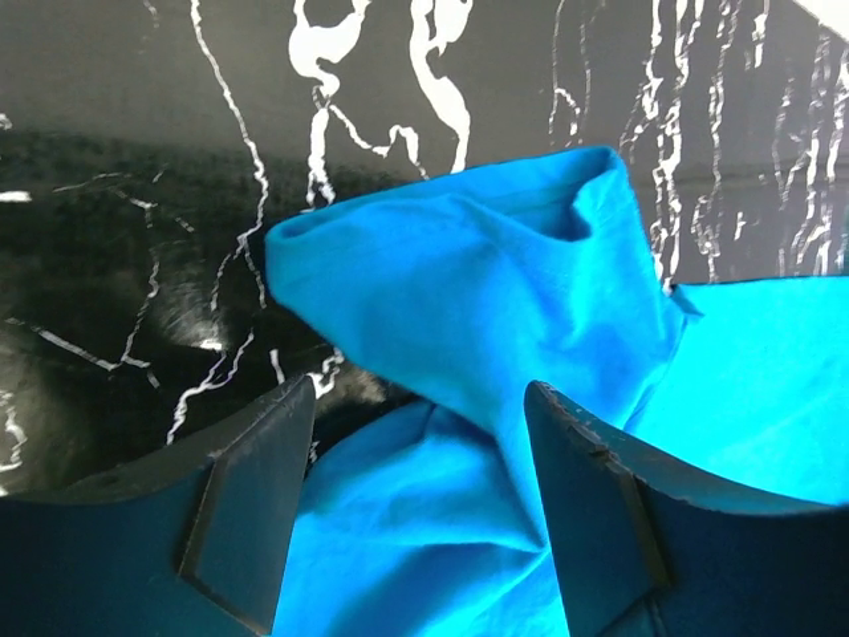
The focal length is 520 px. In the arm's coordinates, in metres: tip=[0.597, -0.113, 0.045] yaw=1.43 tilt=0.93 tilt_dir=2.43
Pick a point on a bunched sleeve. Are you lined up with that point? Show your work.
Bunched sleeve: at (466, 291)
Going straight down, the gripper lands at: (401, 383)
Offset right in the image ≈ 0.021 m
Offset up in the image ≈ 0.027 m
Image right, in the arm's axes = (cos(yaw), sin(yaw)) = (cos(1.43), sin(1.43)) = (0.140, 0.990)
Image up, in the arm's axes = (-sin(yaw), cos(yaw)) = (-0.990, 0.140)
Move = offset right × image right + offset up × image up = 0.021 × (0.140, 0.990) + 0.027 × (-0.990, 0.140) = (-0.024, 0.025) m
Goal = tip + move = (0.597, -0.113) + (-0.024, 0.025) = (0.573, -0.088) m
Length of the move = √((-0.024)² + 0.025²) = 0.035 m
Lined up (within 0.02 m)? 0.035 ≥ 0.02, so no
